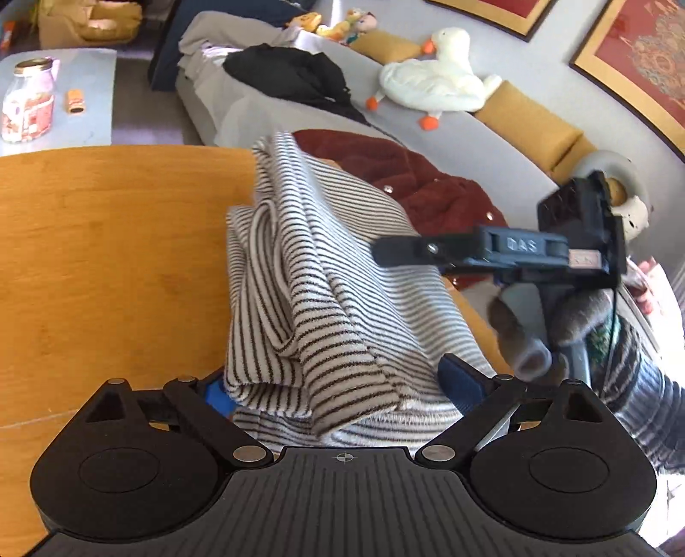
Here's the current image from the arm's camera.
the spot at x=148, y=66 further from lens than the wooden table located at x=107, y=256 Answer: yes
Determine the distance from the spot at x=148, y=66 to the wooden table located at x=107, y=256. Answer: ~3058 millimeters
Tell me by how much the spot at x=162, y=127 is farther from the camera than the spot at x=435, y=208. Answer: Approximately 789 millimeters.
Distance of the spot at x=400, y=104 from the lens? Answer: It's 1169 millimeters away.
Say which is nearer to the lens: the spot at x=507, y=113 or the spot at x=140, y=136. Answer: The spot at x=507, y=113 is nearer the lens.
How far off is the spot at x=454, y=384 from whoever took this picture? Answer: Maybe 116 millimeters.
